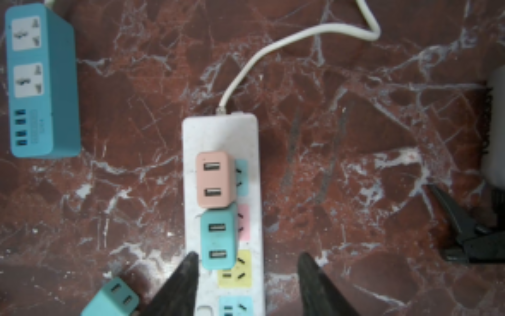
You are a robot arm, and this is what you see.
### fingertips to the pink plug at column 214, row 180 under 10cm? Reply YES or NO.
YES

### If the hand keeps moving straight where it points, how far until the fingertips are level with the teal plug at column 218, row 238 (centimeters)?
3.2cm

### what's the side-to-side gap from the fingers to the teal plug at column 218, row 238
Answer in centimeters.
left: 1.9cm

